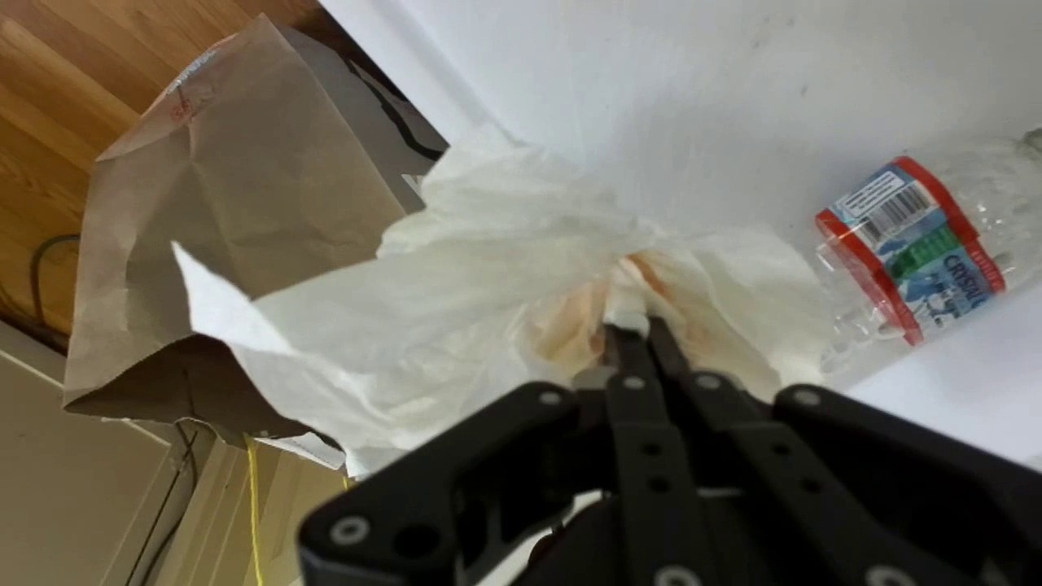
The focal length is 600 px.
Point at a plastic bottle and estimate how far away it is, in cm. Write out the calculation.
Location: (931, 233)
Edges: (902, 155), (956, 321)
Size in pixels = sqrt((956 - 902)^2 + (321 - 155)^2) = 175 px
Real size ≈ 7.1 cm
Distance from the camera = focal length * real size / size in pixels = 600 * 7.1 / 175 = 24.3 cm
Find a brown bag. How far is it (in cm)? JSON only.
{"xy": [240, 176], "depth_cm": 42.6}
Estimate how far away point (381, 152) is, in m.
0.433
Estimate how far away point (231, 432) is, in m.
0.378
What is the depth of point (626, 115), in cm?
23.6
